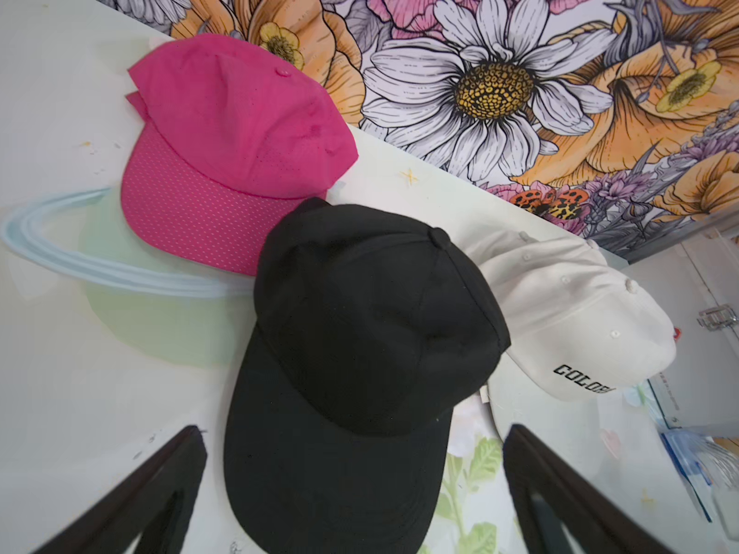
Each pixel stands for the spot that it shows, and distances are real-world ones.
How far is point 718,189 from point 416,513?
755mm

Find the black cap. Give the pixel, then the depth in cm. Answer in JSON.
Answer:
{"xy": [356, 360], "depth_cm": 18.7}

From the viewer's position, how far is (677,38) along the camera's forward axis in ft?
1.249

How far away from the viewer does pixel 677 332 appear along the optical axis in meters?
0.509

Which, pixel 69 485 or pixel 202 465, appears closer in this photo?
pixel 202 465

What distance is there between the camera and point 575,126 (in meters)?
0.476

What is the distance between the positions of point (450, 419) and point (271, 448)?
15.4 cm

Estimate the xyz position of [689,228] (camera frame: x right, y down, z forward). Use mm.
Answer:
(652, -93, 659)

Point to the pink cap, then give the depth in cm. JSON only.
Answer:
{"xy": [235, 143], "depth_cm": 25.5}

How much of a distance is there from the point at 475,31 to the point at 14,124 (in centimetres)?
46.7

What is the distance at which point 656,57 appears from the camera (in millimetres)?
397

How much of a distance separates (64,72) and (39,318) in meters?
0.236

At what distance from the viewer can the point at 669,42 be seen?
38.4 cm

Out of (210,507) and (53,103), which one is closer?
(210,507)

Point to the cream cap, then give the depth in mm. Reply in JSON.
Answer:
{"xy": [571, 316], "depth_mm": 310}

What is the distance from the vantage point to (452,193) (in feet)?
1.651

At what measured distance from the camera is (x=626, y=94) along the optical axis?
17.20 inches

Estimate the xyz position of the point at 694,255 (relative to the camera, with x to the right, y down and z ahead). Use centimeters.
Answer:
(51.6, -3.2, 51.4)

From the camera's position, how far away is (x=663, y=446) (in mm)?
467

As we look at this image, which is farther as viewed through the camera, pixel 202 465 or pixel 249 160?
pixel 249 160
